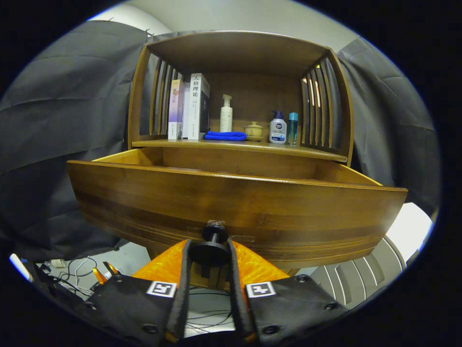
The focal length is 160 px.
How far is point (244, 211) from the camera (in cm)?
13.9
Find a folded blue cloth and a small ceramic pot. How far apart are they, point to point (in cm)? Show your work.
Folded blue cloth: at (225, 136), depth ≈ 49.1 cm
Small ceramic pot: at (253, 130), depth ≈ 52.8 cm
Gap in the image plane ≈ 11.4 cm
Depth gap = 52.8 - 49.1 = 3.7 cm
Distance = sqrt(gap in the image plane^2 + depth gap^2) = sqrt(11.4^2 + 3.7^2) = 12.0 cm
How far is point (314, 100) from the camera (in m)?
0.390
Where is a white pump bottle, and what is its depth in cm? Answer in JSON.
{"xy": [226, 114], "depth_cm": 51.9}
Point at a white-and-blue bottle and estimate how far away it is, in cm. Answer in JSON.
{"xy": [277, 129], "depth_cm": 50.9}
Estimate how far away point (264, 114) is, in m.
0.583
